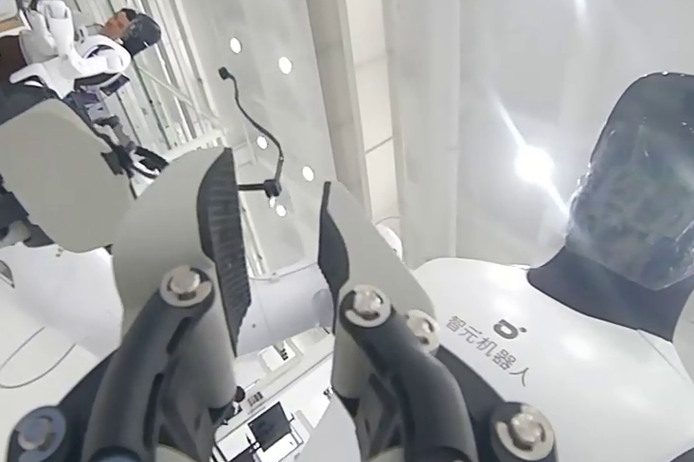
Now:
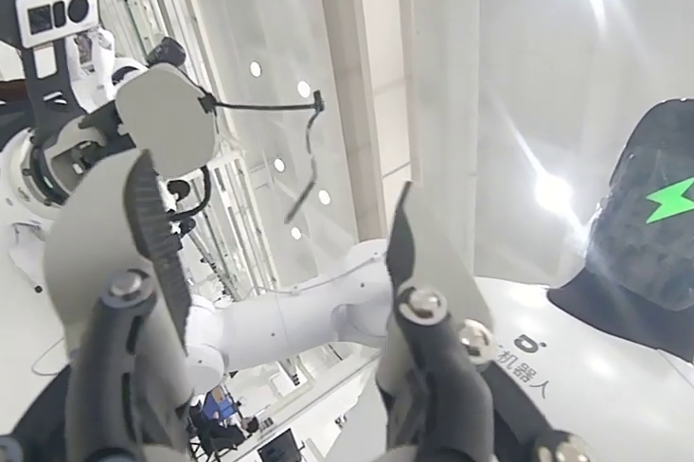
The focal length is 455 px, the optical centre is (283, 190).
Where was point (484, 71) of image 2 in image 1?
[465, 44]
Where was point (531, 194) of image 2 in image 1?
[512, 167]
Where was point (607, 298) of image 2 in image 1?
[587, 279]
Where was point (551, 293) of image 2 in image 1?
[531, 274]
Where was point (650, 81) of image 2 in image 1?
[630, 53]
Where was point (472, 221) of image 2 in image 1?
[455, 194]
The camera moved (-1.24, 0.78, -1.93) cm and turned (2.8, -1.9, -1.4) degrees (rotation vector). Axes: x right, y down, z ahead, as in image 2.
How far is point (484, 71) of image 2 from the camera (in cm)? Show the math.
Same point in image 1: (465, 44)
Lens distortion: small
Corrected for the turn = (465, 44) rotated by (-2.8, 1.9, 1.4) degrees = (483, 71)
Shift in x = 483 - 484 = -1 px, too small to triangulate
Depth ≈ 411.4 cm
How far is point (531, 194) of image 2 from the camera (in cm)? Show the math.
Same point in image 1: (512, 167)
Lens distortion: small
Corrected for the turn = (512, 167) rotated by (-2.8, 1.9, 1.4) degrees = (531, 195)
Shift in y = 195 - 194 = 1 px, too small to triangulate
Depth ≈ 413.7 cm
